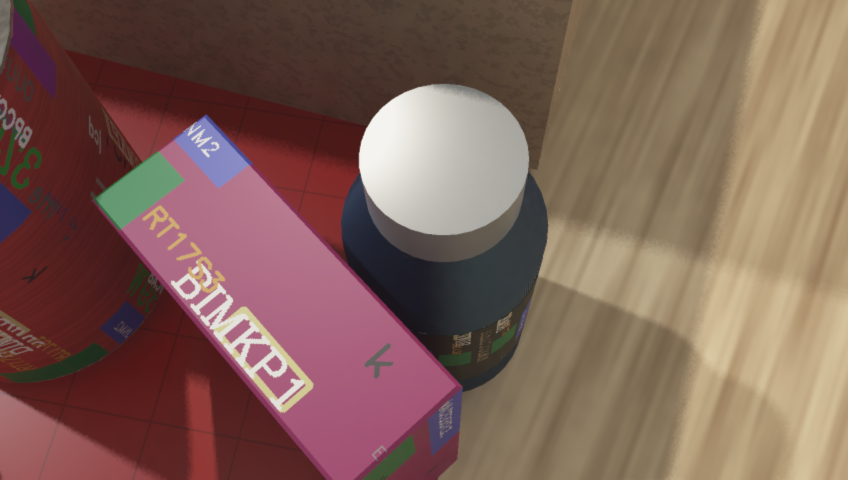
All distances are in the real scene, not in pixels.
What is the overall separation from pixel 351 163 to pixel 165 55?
65 millimetres

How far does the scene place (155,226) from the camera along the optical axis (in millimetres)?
164

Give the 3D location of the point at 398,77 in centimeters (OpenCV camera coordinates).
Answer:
(-0.7, -4.4, 23.7)

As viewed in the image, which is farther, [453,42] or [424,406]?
[453,42]

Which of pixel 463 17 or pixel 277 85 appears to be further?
pixel 277 85

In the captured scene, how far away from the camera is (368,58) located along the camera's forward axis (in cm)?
23.3

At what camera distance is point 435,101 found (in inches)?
6.32

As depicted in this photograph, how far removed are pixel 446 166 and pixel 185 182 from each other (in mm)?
50

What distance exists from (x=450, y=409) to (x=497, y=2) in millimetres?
91

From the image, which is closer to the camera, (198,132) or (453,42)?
(198,132)

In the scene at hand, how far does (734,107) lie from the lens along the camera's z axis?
268 mm

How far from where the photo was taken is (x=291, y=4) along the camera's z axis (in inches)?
8.68

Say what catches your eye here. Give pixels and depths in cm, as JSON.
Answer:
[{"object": "bottle", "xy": [449, 225], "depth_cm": 15.1}]

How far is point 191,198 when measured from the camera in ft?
0.543

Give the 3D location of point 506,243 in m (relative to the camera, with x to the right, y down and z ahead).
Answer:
(0.016, 0.001, 0.167)

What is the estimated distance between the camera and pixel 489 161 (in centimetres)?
15.6

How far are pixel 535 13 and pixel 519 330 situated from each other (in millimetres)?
75

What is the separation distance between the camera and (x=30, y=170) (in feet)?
0.557
